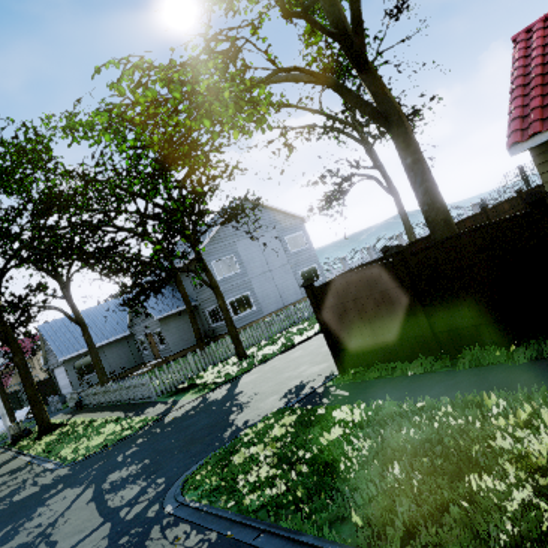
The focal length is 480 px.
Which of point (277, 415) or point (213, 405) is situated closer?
point (277, 415)

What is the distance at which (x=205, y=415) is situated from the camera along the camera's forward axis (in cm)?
1366

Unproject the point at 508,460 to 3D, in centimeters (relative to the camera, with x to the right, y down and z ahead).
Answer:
(238, 187, 472)

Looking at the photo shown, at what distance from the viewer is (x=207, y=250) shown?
35121mm

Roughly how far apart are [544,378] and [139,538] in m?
6.06

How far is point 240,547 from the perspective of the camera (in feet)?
18.9

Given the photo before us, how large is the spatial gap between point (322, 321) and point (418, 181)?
13.4 ft

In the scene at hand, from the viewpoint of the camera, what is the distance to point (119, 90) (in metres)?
7.57

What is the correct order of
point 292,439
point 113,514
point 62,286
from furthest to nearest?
point 62,286 > point 113,514 > point 292,439

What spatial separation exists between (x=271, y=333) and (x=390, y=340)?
49.9ft

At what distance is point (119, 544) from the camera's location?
24.5 feet

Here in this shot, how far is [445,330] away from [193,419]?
798 cm

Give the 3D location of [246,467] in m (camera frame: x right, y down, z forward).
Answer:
(-0.39, 3.07, 7.99)

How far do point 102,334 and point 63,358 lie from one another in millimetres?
3500

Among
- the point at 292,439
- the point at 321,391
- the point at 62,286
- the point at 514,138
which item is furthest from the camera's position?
the point at 62,286

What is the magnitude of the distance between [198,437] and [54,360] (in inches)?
1374

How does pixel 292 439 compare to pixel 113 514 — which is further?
pixel 113 514

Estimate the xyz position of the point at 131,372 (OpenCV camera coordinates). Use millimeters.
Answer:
(-11704, 8059, 42485)

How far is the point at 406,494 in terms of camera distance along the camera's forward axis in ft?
16.8

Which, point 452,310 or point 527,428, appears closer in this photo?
point 527,428

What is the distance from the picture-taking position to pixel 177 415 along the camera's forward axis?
1552 cm

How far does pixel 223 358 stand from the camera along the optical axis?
910 inches

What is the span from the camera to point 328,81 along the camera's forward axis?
1211 cm
